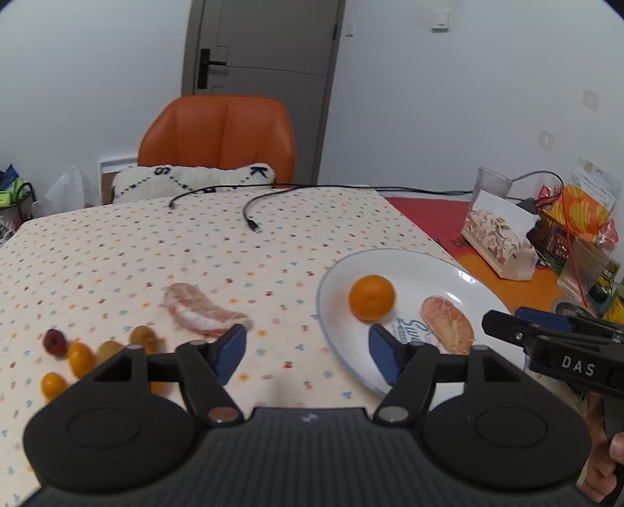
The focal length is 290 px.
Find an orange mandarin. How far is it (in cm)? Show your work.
Position in the image: (371, 297)
Opposite edges: (369, 323), (374, 274)
Apparent size = √((374 − 369)² + (323 − 274)²) = 49 px
Actual size ≈ 4.5 cm
Depth = focal length × actual size ÷ apparent size = 290 × 4.5 ÷ 49 = 26.6 cm
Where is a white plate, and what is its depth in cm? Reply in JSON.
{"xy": [441, 269], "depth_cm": 30.8}
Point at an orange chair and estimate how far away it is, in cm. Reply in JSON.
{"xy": [218, 133], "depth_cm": 78.6}
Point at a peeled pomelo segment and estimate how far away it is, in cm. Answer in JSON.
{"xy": [447, 325], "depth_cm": 25.2}
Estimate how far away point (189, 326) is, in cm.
22.3
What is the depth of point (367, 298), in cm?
25.1
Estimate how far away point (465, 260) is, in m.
0.414
